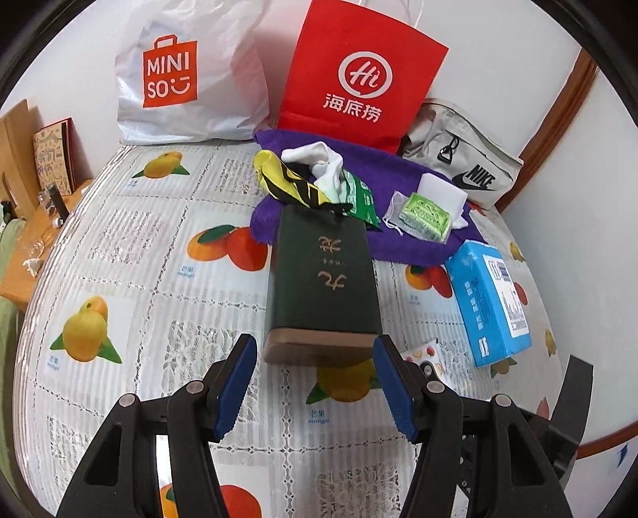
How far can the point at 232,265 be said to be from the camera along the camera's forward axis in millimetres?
225

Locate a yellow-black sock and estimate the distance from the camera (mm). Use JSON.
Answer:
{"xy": [290, 183], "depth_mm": 211}

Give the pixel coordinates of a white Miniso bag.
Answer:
(187, 75)

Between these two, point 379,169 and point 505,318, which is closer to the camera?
point 505,318

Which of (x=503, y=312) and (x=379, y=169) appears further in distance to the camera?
(x=379, y=169)

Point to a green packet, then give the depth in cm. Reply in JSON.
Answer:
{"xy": [359, 195], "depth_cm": 29.3}

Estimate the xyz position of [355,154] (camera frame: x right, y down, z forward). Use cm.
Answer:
(6.8, -20.6, 37.0)

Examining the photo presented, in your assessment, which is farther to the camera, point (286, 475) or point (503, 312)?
point (503, 312)

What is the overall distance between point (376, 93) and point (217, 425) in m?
0.440

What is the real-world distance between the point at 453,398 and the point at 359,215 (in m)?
0.232

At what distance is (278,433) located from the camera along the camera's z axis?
0.159 m

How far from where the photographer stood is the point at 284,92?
1.074ft

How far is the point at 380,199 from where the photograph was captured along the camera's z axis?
350 mm

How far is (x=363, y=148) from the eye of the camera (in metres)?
0.367

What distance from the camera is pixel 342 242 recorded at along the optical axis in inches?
7.68

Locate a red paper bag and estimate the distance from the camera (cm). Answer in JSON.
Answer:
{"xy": [359, 75], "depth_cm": 28.0}

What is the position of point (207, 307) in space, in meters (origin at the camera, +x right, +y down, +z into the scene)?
(-0.093, 0.026, 0.197)

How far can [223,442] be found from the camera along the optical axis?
143 millimetres

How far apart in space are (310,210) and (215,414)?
17.5 cm

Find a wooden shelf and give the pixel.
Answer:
[28,247]

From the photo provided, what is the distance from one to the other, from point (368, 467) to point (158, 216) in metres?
0.326

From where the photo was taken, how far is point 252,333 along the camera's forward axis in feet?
0.649

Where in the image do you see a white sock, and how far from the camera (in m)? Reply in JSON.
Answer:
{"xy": [323, 163], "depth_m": 0.291}
